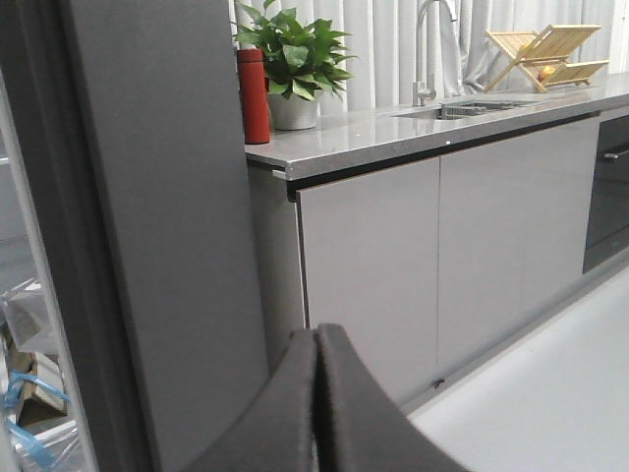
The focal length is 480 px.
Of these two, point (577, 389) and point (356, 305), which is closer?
point (356, 305)

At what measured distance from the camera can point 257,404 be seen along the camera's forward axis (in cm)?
7.9

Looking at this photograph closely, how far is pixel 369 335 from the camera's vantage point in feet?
4.13

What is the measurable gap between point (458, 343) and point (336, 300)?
622 mm

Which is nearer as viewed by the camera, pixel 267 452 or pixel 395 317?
pixel 267 452

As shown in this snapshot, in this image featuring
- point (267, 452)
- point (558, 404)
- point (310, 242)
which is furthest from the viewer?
point (558, 404)

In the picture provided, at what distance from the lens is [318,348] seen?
0.326 feet

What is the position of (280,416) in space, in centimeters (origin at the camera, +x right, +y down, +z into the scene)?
(-0.5, 3.0, 7.5)

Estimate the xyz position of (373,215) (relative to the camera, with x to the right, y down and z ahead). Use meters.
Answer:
(0.154, -0.022, 1.192)

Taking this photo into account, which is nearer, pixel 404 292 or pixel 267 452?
pixel 267 452

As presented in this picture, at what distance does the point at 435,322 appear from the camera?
1488 millimetres

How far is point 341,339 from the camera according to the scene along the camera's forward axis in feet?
0.35

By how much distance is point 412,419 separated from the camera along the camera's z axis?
4.769ft

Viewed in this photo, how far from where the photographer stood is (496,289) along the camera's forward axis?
1682 mm

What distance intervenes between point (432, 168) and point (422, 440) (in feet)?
4.29

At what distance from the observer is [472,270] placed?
1.54m

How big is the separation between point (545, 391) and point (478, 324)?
0.910 feet

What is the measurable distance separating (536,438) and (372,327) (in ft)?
1.90

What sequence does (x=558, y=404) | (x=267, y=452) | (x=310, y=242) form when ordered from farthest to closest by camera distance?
(x=558, y=404)
(x=310, y=242)
(x=267, y=452)

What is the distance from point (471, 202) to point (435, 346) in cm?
45.9

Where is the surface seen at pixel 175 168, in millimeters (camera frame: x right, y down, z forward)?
(-202, -83, 722)

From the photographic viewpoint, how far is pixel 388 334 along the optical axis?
1315mm

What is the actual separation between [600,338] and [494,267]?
1.779 ft
